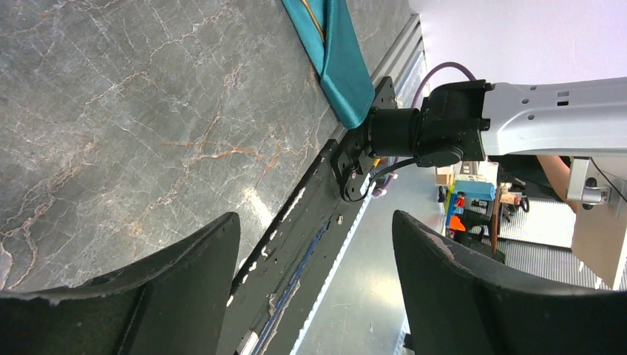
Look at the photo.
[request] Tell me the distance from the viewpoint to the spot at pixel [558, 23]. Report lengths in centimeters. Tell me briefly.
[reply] About 51.5 centimetres from the camera.
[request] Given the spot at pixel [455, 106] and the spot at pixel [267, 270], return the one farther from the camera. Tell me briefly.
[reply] Probably the spot at pixel [455, 106].
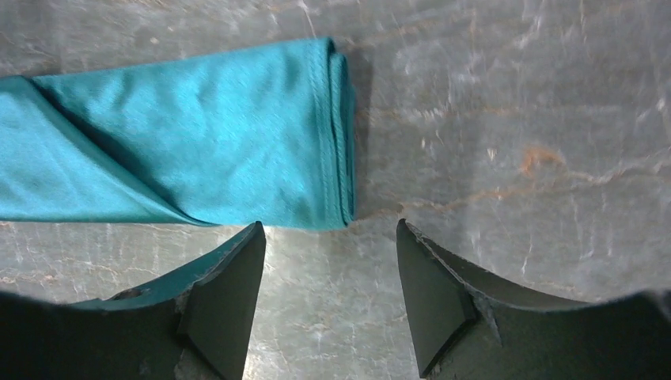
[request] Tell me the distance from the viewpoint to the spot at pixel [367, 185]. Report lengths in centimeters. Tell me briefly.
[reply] About 18.0 centimetres from the camera.
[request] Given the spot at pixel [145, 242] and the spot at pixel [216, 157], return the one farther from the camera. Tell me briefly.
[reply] Probably the spot at pixel [145, 242].
